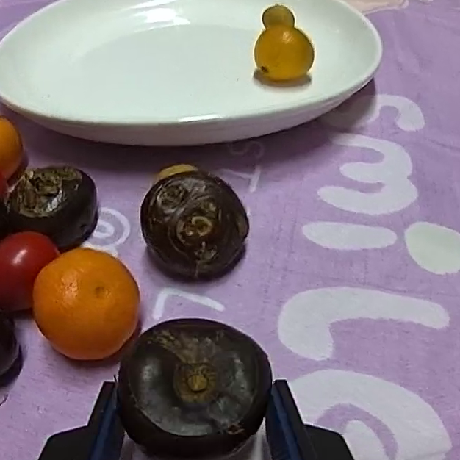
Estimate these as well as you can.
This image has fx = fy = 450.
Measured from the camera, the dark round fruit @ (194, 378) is eleven centimetres away.
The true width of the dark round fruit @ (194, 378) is four centimetres.
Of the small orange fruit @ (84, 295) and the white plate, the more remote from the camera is the white plate.
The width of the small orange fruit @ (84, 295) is four centimetres.
